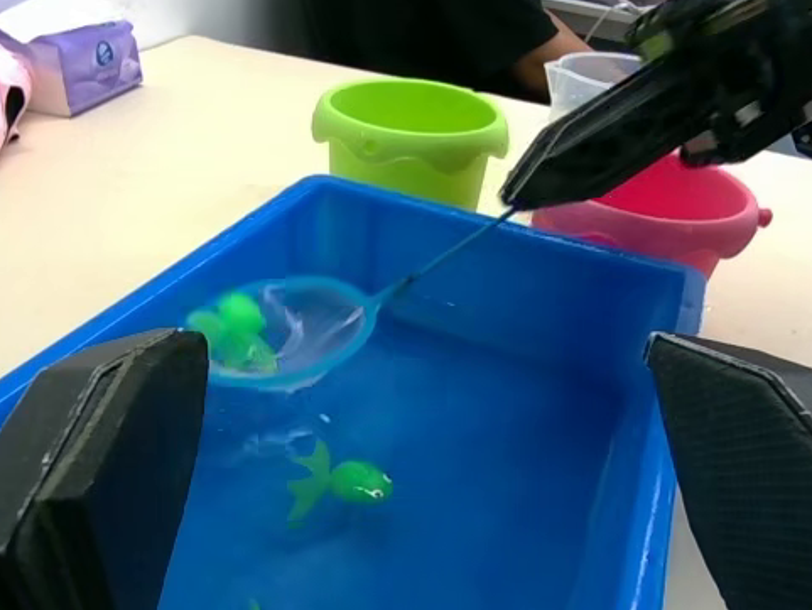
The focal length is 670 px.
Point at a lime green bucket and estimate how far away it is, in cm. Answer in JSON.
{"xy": [411, 136], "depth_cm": 33.9}
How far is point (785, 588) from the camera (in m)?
0.068
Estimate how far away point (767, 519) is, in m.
0.070
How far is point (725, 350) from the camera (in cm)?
8.3
